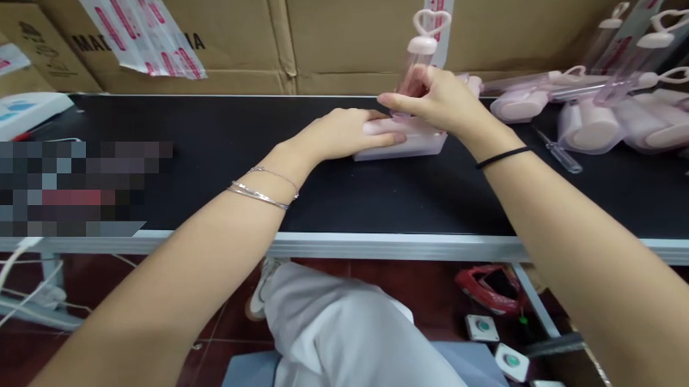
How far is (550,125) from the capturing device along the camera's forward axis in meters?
0.404

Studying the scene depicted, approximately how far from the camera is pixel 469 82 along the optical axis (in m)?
0.431

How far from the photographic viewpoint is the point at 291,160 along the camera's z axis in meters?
0.240

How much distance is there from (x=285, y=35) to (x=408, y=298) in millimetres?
993

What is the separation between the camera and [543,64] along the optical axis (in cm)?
43.5

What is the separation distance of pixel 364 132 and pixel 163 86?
46.0 cm

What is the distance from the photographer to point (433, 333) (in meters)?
0.912

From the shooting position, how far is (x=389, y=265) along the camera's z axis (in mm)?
1036

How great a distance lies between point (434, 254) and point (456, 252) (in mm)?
19

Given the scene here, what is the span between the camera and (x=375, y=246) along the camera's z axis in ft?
0.812

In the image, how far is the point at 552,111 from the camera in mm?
412

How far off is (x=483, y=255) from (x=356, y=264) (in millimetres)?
828

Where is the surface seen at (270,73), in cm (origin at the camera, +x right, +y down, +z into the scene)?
(-13.8, -29.3, 45.8)

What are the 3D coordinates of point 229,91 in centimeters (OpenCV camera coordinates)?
(-22.5, -26.2, 48.9)

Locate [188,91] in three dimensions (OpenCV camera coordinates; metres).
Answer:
(-0.305, -0.262, 0.489)

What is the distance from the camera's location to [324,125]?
0.264 metres

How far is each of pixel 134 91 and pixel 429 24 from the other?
1.867 ft
